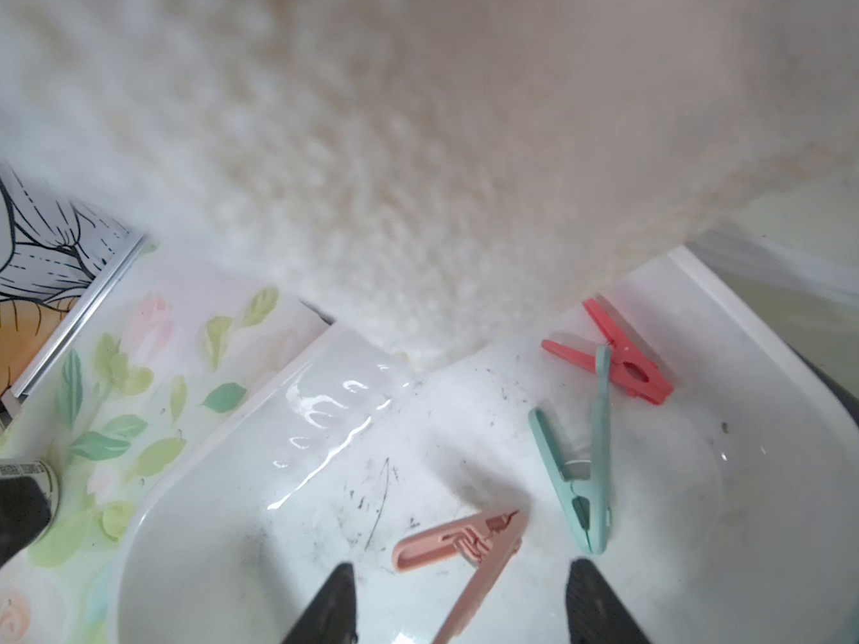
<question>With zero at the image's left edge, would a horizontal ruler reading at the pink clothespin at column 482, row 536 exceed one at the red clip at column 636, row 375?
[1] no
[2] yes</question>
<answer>1</answer>
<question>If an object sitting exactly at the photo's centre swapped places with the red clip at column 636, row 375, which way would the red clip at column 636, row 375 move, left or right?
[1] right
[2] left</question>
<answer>2</answer>
